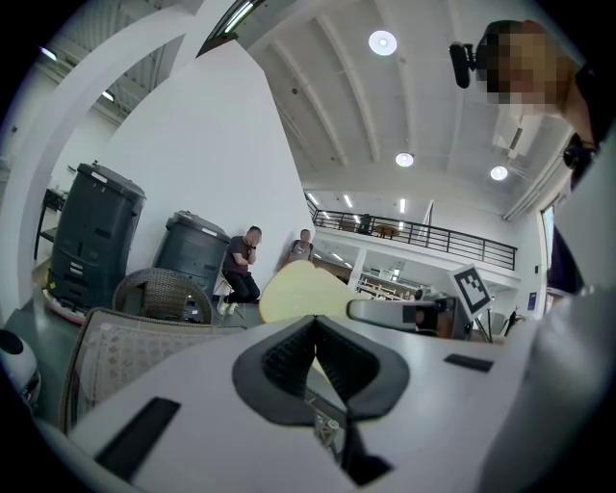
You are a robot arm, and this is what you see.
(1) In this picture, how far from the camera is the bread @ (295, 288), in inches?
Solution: 6.8 inches from the camera.
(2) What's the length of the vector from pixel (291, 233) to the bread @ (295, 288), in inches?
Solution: ~115.4 inches
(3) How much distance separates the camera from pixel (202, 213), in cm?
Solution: 160.1 centimeters, roughly.
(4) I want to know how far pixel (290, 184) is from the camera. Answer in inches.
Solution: Around 107.5 inches.
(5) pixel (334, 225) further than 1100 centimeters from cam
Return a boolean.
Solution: false
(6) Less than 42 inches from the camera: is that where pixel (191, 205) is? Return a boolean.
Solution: false
